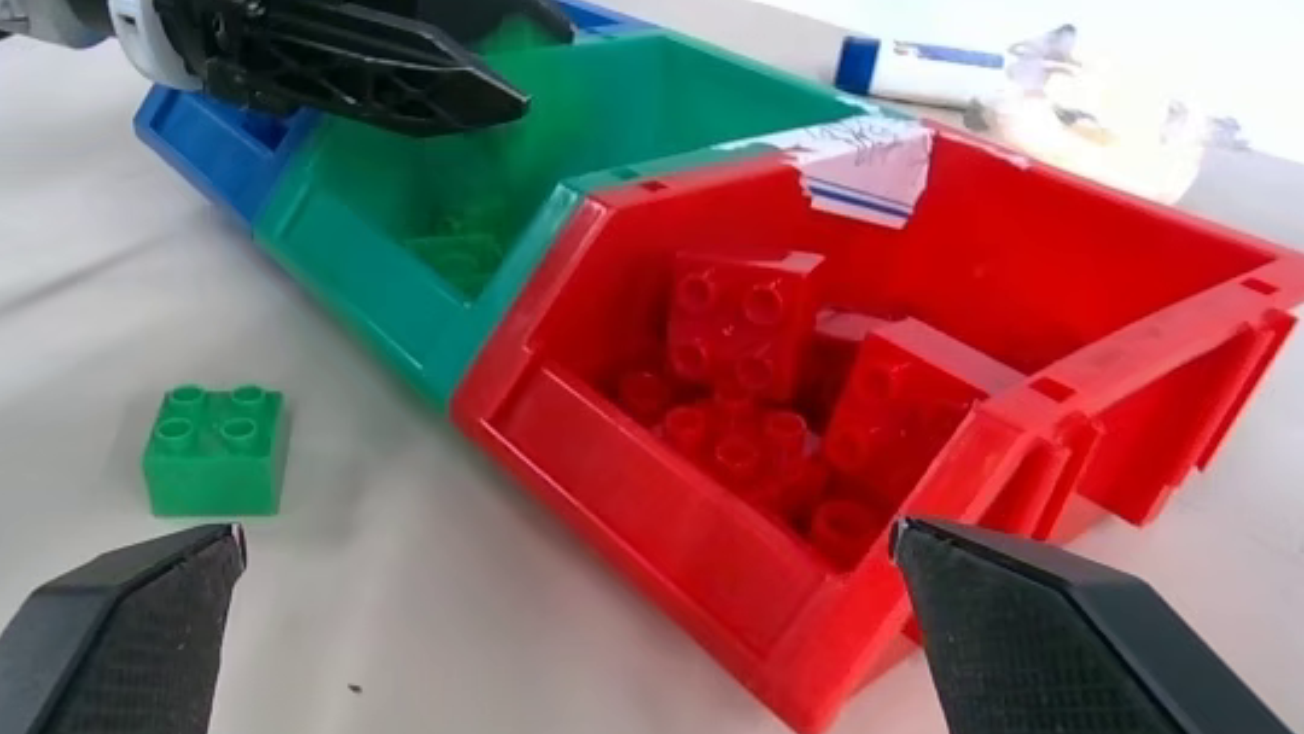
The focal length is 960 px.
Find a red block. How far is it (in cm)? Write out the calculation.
Pixel: (742, 312)
Edge pixels: (669, 316), (811, 330)
Apparent span = √((811 - 669)² + (330 - 316)²) = 143 px
True span ≈ 3.4 cm
Depth = focal length · true span / apparent span = 960 · 3.4 / 143 = 22.8 cm
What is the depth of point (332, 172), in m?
0.302
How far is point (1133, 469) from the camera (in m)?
0.250
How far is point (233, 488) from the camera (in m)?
0.242
